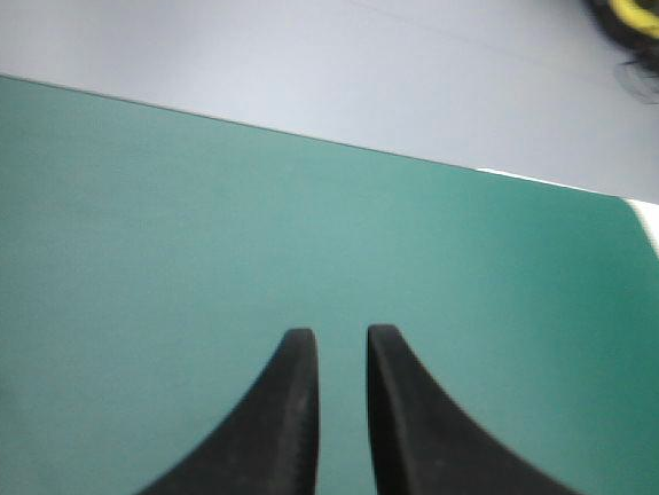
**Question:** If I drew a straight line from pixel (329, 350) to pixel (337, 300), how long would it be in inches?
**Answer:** 1.8

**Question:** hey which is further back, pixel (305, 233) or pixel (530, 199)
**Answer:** pixel (530, 199)

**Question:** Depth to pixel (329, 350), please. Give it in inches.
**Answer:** 17.7

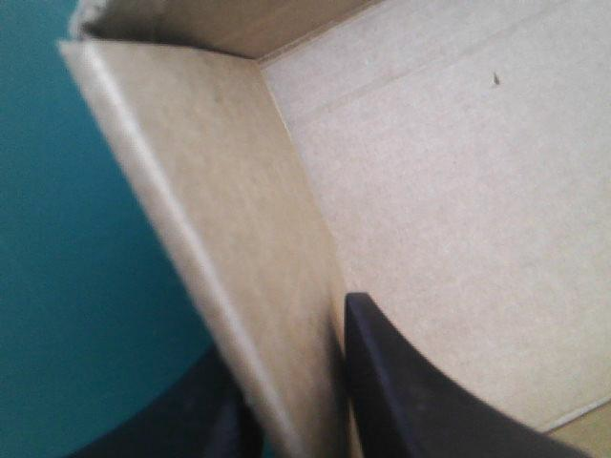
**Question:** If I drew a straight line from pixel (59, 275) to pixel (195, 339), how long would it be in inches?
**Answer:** 2.3

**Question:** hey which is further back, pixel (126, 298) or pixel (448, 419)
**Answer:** pixel (126, 298)

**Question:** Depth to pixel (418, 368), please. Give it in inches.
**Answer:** 3.2

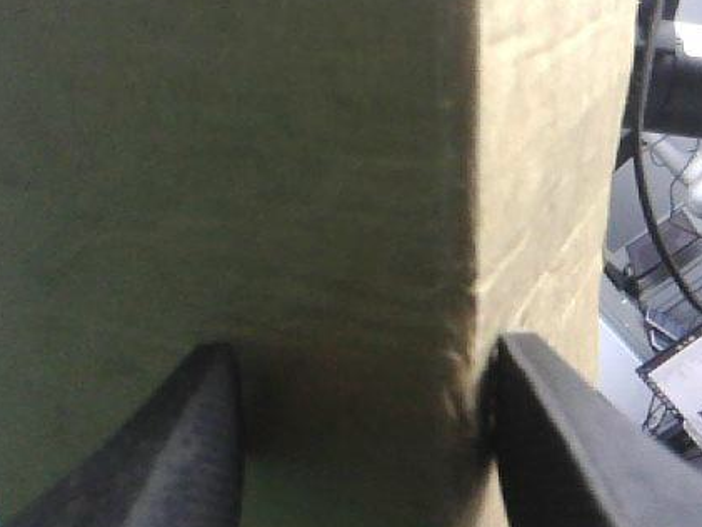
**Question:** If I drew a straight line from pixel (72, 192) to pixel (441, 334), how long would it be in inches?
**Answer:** 2.4

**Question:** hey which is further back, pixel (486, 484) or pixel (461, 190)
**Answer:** pixel (486, 484)

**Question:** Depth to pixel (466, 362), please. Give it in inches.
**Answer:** 4.1

